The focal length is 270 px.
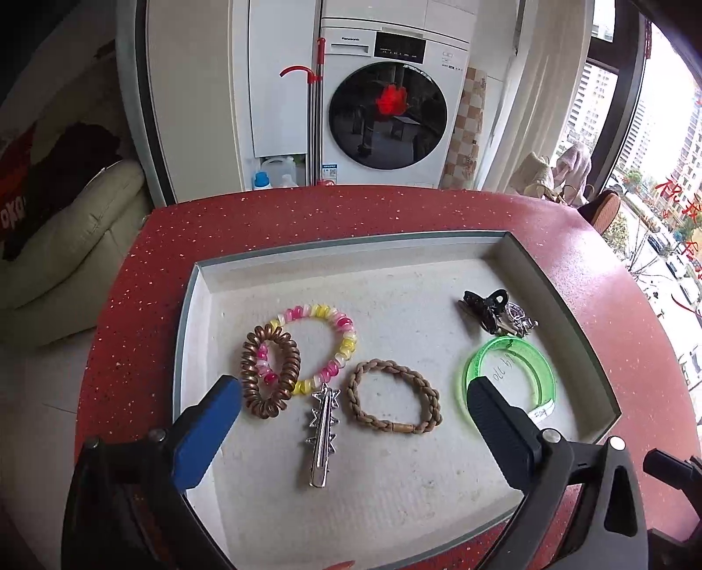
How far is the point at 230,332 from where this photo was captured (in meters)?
0.18

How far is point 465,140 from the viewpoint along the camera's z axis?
3.449 ft

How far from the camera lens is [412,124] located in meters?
0.94

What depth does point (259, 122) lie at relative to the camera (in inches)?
34.04

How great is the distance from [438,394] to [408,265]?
0.395 feet

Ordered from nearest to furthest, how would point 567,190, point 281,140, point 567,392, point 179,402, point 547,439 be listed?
point 547,439 < point 179,402 < point 567,392 < point 567,190 < point 281,140

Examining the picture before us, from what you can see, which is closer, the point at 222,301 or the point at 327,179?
the point at 222,301

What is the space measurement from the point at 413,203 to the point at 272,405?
278 mm

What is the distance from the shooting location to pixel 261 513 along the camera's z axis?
0.11 m

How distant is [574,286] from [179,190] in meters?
1.04

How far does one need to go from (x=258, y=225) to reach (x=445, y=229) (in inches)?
8.14

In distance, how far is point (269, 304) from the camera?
20.0 cm

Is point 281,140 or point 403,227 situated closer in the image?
point 403,227

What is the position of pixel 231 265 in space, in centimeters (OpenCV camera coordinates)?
(-9.2, -2.6, 18.8)

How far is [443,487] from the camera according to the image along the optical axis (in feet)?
0.41

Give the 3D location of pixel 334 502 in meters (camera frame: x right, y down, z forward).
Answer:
(-0.011, 0.112, 0.119)

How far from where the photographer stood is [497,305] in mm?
190

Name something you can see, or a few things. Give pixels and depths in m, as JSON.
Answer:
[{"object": "tray", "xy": [410, 314], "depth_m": 0.203}]
